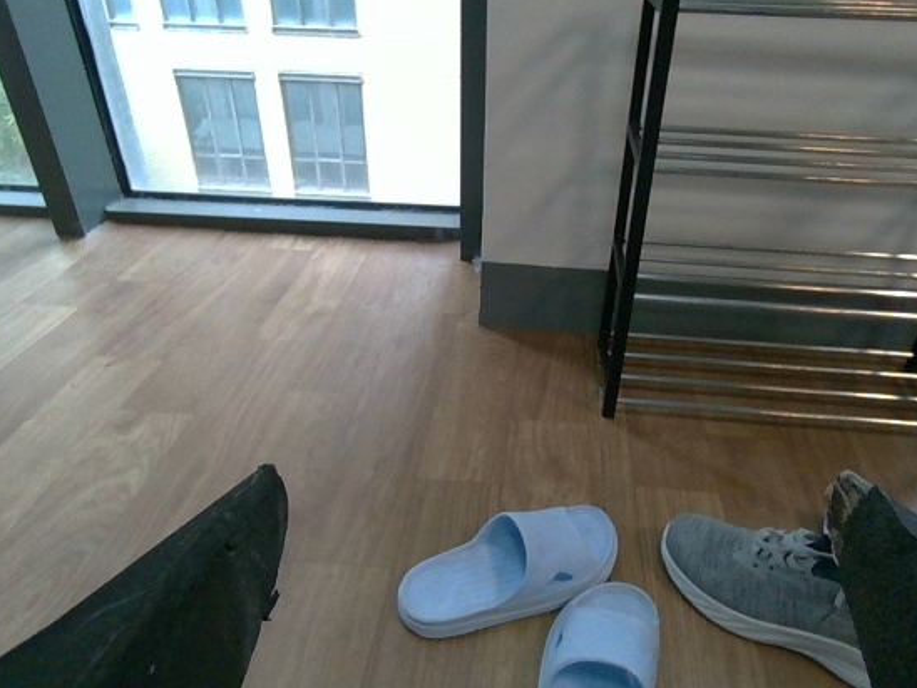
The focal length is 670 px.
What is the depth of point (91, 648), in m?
0.063
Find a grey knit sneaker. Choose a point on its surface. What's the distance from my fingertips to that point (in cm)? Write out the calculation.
Where the fingertips would meet: pixel (549, 490), depth ~ 10.2 cm
Grey knit sneaker: pixel (765, 583), depth ~ 63.0 cm
Ahead = object depth - fingertip depth = 63.0 - 10.2 = 52.8 cm
Right of the fingertips ~ 25.1 cm
Down from the fingertips ~ 20.0 cm
Straight-line distance = sqrt(ahead**2 + right**2 + down**2) = sqrt(52.8**2 + 25.1**2 + 20.0**2) = 61.8 cm
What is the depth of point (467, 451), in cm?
83.2
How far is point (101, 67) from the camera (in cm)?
141.8
